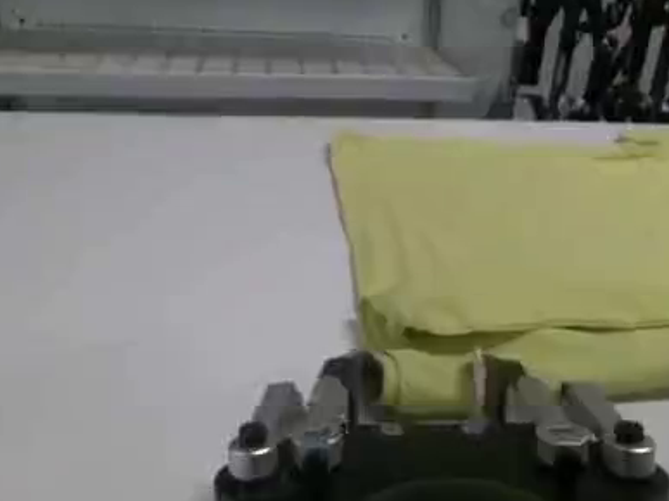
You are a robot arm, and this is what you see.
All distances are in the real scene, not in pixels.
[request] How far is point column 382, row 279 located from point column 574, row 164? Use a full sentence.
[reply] The distance from point column 382, row 279 to point column 574, row 164 is 256 mm.
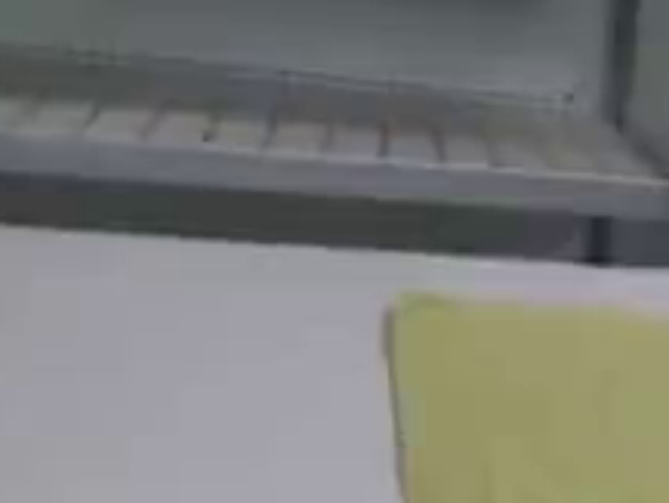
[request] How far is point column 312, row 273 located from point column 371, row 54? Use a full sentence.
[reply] The distance from point column 312, row 273 to point column 371, row 54 is 829 mm.
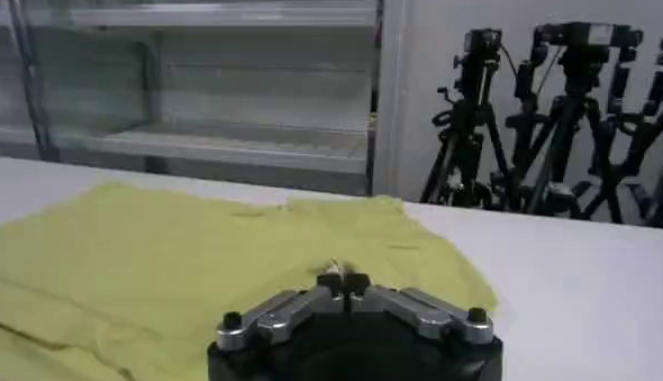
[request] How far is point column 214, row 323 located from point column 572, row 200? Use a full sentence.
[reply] The distance from point column 214, row 323 to point column 572, row 200 is 1092 mm.
